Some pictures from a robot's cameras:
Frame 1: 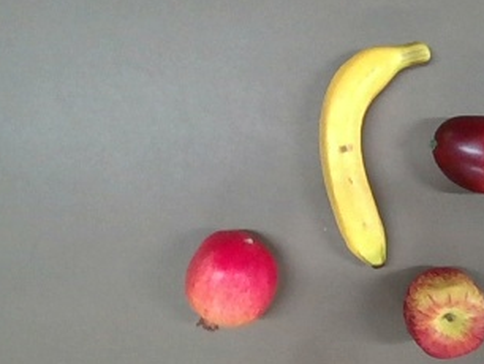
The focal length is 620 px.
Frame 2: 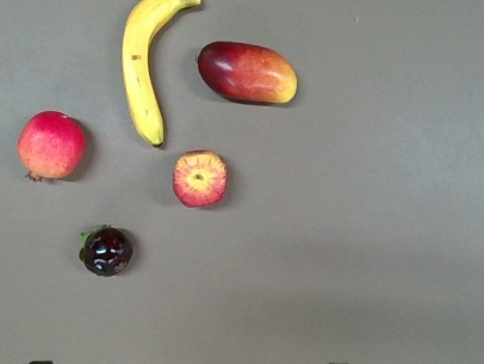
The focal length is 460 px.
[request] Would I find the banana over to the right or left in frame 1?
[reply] right
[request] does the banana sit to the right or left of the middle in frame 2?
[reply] left
